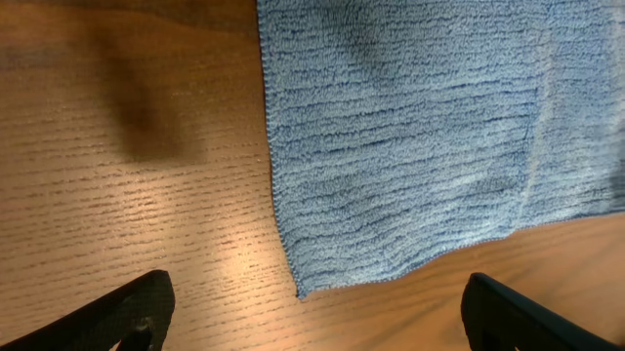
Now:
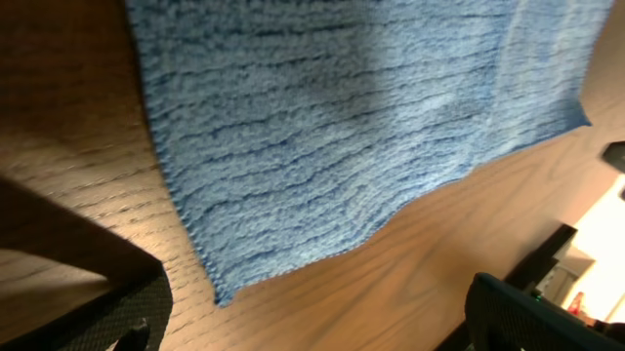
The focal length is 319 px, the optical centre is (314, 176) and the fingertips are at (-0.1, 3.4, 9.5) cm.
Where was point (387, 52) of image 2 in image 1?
[417, 151]
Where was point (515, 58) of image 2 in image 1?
[554, 141]
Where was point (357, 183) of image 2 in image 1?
[396, 234]
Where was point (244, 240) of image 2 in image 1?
[316, 261]
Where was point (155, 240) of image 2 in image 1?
[268, 254]
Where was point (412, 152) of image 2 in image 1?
[447, 214]
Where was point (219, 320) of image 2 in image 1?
[298, 310]
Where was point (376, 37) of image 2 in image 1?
[407, 144]
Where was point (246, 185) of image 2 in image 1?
[319, 230]
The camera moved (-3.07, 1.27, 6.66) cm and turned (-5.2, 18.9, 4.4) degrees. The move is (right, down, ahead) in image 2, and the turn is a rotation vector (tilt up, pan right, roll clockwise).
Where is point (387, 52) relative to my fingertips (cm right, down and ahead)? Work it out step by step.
Match in image 1: (417, 151)
Lens distortion: small
With the camera's turn undone = (417, 151) rotated by (5.2, -18.9, -4.4) degrees = (306, 120)
Disparity in x = 306 - 387 = -81 px
Pixels from centre = 306 - 314 = -8 px
Depth = (focal length * move right - pixels from centre * move ahead) / disparity = (319 * (-3.07) - (-8) * 6.66) / (-81) = (-979.33 - (-53.28)) / (-81) = -926.05 / (-81) = 11.4 cm
Right of the camera = (x - centre x) * depth / focal length = (387 - 314) * 11.4 / 319 = 2.6 cm
Down from the camera = (y - centre y) * depth / focal length = (52 - 176) * 11.4 / 319 = -4.4 cm
Offset = (right, down, depth) - fingertips = (2.6, -4.4, 11.4) - (-0.1, 3.4, 9.5) = (2.7, -7.8, 1.9) cm
Between the fingers? no
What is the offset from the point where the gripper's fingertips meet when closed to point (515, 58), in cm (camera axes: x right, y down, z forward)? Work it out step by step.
Match in image 1: (554, 141)
Lens distortion: small
With the camera's turn undone = (554, 141) rotated by (5.2, -18.9, -4.4) degrees = (417, 107)
Disparity in x = 417 - 515 = -98 px
Pixels from centre = 417 - 314 = 103 px
Depth = (focal length * move right - pixels from centre * move ahead) / disparity = (319 * (-3.07) - 103 * 6.66) / (-98) = (-979.33 - 685.98) / (-98) = -1665.31 / (-98) = 17.0 cm
Right of the camera ≈ 10.9 cm
Down from the camera ≈ -6.4 cm
Offset = (right, down, depth) - fingertips = (10.9, -6.4, 17.0) - (-0.1, 3.4, 9.5) = (11.0, -9.8, 7.5) cm
Between the fingers? no
